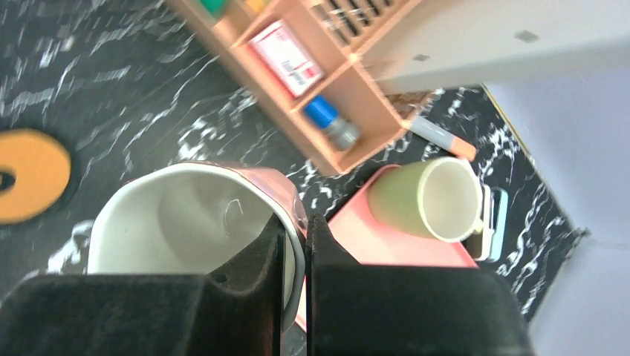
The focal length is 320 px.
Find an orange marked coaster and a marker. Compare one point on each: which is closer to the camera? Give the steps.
Orange marked coaster: at (33, 156), depth ≈ 26.1 cm
Marker: at (425, 129), depth ≈ 41.8 cm
Depths: 26.1 < 41.8
Closer: orange marked coaster
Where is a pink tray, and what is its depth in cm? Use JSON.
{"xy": [377, 244], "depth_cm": 39.1}
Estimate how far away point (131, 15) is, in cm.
29.8
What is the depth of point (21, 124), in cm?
26.0
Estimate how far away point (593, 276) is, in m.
0.54
